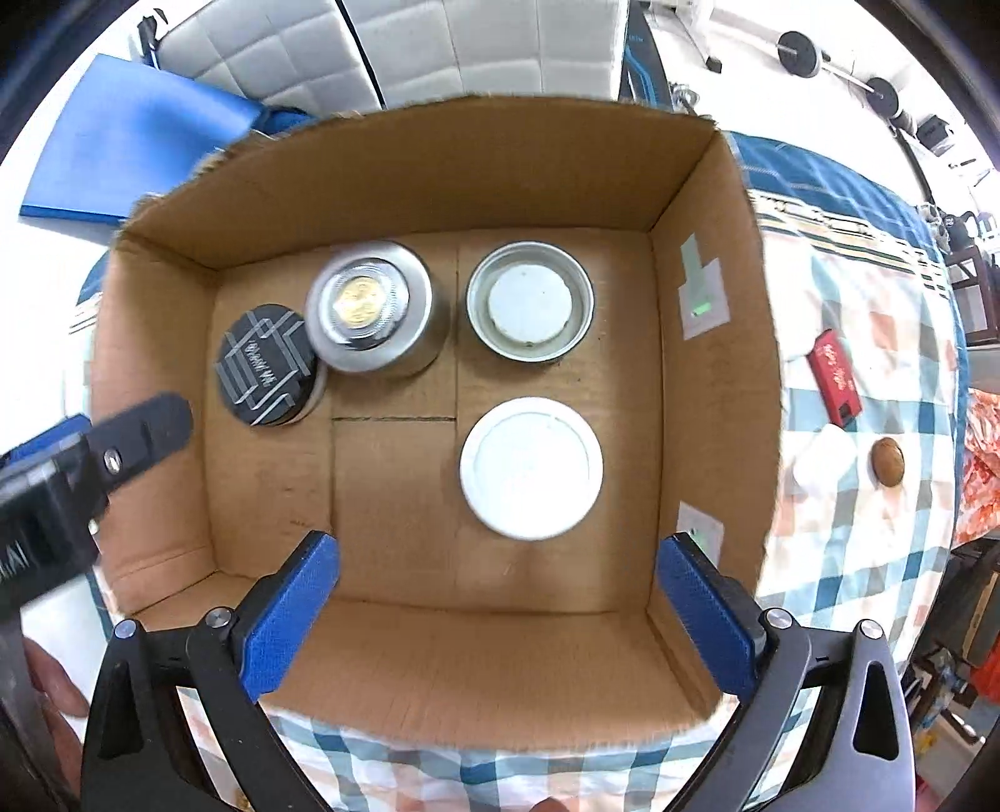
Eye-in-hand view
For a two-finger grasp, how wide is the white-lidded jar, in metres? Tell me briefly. 0.065 m
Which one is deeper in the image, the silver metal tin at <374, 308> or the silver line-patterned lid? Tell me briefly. The silver line-patterned lid.
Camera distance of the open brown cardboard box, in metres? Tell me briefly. Depth: 0.174 m.
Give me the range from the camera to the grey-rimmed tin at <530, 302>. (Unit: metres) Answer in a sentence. I'd say 0.183 m.
